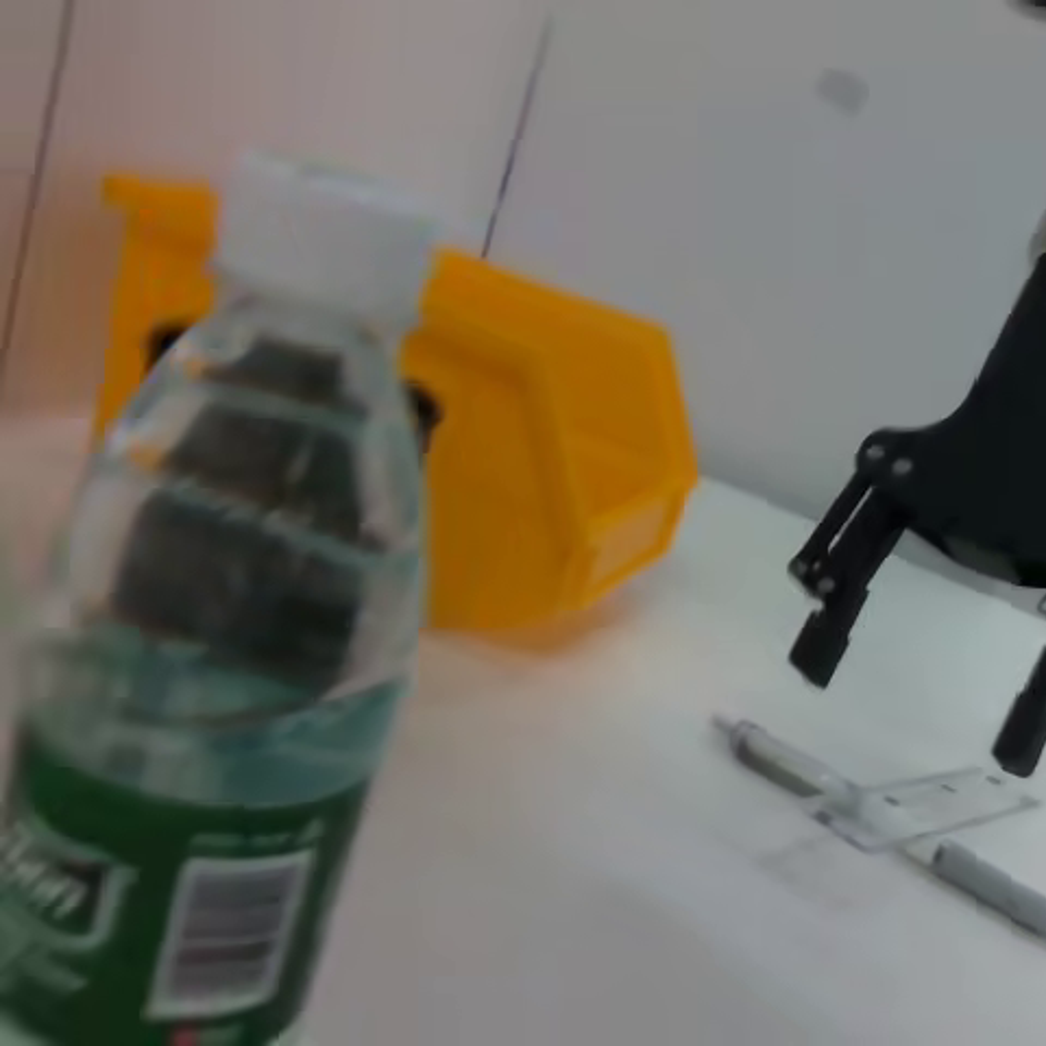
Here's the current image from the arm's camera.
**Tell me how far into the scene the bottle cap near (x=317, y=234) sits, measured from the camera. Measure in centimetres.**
19.5cm.

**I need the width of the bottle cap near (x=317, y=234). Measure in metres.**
0.021m.

